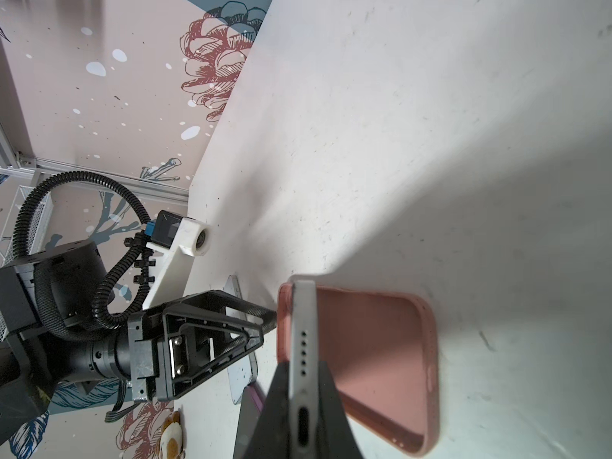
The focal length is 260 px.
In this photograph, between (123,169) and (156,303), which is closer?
(156,303)

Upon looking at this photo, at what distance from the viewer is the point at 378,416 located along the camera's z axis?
0.156 metres

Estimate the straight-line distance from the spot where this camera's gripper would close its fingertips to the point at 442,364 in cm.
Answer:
8.1

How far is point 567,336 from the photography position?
0.096m

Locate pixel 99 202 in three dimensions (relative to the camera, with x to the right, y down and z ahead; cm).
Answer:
(-59.5, -7.2, 73.1)

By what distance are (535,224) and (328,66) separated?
21.3cm

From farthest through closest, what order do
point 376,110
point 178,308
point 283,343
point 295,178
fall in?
point 295,178
point 283,343
point 178,308
point 376,110

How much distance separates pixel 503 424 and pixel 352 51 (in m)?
0.248

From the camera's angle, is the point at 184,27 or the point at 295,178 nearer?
the point at 295,178

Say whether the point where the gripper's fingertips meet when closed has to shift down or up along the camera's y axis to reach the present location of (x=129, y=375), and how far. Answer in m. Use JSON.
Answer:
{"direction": "down", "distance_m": 0.071}

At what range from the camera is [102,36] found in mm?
438

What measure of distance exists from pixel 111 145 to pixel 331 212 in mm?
707

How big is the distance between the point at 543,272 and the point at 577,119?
0.186 feet

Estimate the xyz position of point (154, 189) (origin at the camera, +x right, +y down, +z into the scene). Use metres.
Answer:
(-0.478, -0.119, 0.804)

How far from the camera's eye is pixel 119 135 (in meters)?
0.630

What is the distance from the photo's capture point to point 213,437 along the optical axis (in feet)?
1.232

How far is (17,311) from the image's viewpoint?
20.8 centimetres

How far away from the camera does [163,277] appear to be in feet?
0.770

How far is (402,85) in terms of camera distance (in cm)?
17.1

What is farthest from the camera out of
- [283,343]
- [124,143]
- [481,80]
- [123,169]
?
[123,169]

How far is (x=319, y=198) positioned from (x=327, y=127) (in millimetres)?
61

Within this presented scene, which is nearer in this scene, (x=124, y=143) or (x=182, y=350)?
(x=182, y=350)

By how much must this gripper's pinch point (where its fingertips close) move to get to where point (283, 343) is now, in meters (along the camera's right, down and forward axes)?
(-0.018, 0.048, 0.143)

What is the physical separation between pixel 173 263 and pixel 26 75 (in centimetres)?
56.7

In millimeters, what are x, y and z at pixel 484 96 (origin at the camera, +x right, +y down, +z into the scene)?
(88, -62, 128)

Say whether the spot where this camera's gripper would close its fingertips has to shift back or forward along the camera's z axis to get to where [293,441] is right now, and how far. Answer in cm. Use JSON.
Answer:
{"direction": "back", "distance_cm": 2.9}

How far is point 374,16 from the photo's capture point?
0.663 ft
